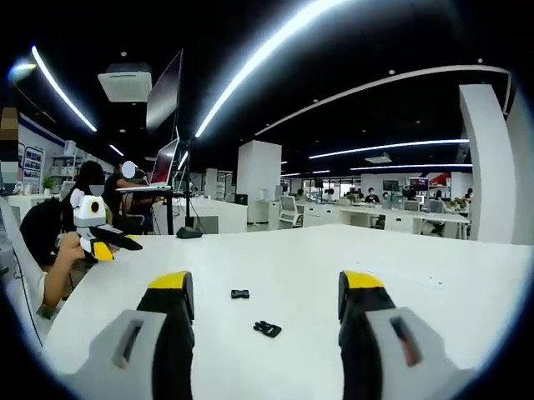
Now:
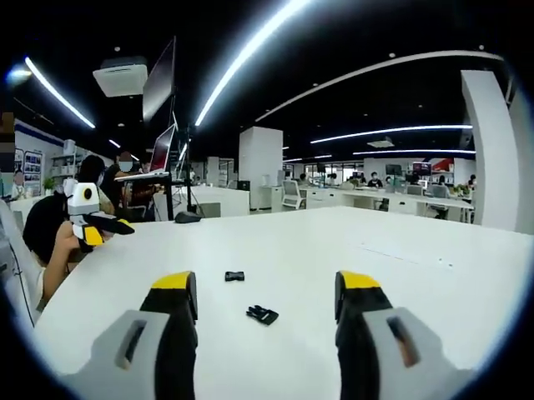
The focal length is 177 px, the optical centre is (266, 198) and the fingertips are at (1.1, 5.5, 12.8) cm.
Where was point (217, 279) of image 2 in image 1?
[223, 296]
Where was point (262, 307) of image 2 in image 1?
[267, 323]
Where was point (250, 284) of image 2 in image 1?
[255, 302]
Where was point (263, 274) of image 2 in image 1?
[265, 291]
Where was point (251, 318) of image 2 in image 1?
[257, 332]
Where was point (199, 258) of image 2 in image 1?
[202, 274]
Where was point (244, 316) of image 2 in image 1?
[250, 330]
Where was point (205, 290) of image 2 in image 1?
[210, 306]
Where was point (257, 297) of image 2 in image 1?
[261, 312]
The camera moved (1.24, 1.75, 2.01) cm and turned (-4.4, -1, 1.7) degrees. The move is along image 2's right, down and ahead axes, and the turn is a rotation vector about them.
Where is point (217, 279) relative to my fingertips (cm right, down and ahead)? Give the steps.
Match in image 1: (223, 296)
Lens distortion: large, but it has little effect on this depth
With the camera's turn undone = (223, 296) rotated by (4.4, 1, -1.7) degrees = (230, 280)
Shift in x = 230 - 217 = 13 px
Pixels from centre = 230 - 266 = -36 px
Depth = (focal length * move right - pixels from centre * move ahead) / shift = (177 * 1.24 - (-36) * 2.01) / 13 = (219.48 - (-72.36)) / 13 = 291.84 / 13 = 22.4 cm
Right of the camera ≈ -6.9 cm
Down from the camera ≈ 11.5 cm
Offset = (right, down, depth) - fingertips = (-6.9, 11.5, 22.4) - (1.1, 5.5, 12.8) = (-8.0, 6.0, 9.6) cm
Would the fingertips close on that exact spot? no
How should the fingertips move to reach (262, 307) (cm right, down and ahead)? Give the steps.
Match in image 1: (267, 323)
Lens distortion: too large to triangulate
Estimated depth ≈ 16.7 cm
Right of the camera ≈ -0.4 cm
Down from the camera ≈ 12.1 cm
Offset = (right, down, depth) - fingertips = (-0.4, 12.1, 16.7) - (1.1, 5.5, 12.8) = (-1.5, 6.6, 3.9) cm
Would the fingertips close on that exact spot? no
